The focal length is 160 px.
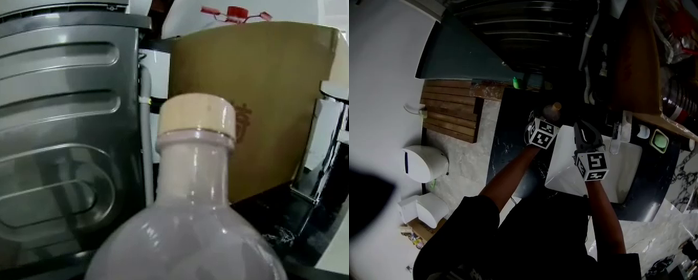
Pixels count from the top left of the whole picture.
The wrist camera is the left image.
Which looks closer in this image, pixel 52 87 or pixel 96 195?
pixel 52 87

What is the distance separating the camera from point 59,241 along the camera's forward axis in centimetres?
30.0

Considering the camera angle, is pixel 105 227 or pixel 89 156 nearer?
pixel 89 156

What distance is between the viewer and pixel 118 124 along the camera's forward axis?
0.34 meters

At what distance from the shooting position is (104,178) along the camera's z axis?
339mm

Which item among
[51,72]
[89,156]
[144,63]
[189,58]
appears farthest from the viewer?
[144,63]

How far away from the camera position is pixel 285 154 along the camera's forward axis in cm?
26.2

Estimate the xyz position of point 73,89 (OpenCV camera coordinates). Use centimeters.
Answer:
(-18.7, -10.2, 28.0)

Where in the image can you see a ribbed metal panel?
(35, 103)

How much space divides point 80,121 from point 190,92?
339 millimetres

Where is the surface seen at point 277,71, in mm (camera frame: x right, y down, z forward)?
(191, -140, 274)

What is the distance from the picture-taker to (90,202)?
0.33 m

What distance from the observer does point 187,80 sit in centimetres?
53.0

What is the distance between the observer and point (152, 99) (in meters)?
1.00

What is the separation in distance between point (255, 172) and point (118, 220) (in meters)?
0.37

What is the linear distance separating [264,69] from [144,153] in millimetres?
320

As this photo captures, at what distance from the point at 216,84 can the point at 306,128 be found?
0.25 m

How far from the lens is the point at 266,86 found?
29.5 centimetres

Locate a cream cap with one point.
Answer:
(198, 118)
